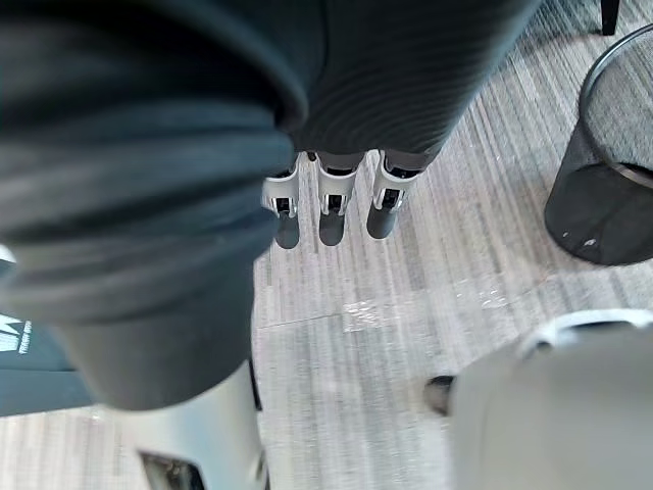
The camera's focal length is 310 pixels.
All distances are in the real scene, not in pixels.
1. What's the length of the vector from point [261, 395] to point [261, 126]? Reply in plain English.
Straight line: 25.2in.
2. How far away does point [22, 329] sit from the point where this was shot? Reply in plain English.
23.7in.
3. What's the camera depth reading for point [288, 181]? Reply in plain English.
Somewhere near 5.3in.
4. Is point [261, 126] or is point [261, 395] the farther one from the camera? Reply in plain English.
The farther one is point [261, 395].
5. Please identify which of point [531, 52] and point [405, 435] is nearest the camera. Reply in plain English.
The nearer one is point [405, 435].
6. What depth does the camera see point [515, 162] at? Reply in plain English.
I'd estimate 21.4in.
